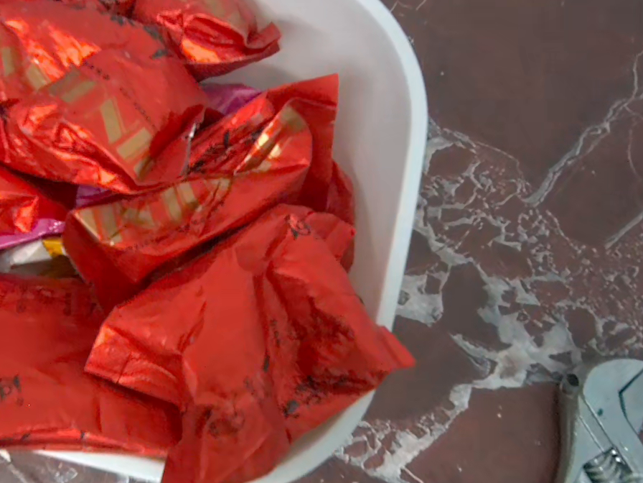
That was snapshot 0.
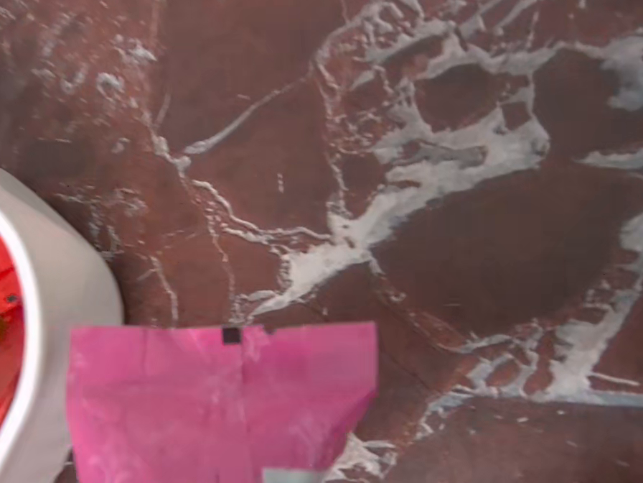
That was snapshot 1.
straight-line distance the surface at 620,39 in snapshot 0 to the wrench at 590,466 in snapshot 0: 194mm
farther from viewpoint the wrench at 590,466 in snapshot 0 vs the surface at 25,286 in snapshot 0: The wrench at 590,466 in snapshot 0
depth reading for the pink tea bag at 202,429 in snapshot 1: 73mm
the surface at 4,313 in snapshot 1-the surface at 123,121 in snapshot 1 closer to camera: The surface at 4,313 in snapshot 1
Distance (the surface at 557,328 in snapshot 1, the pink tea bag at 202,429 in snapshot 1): 129mm
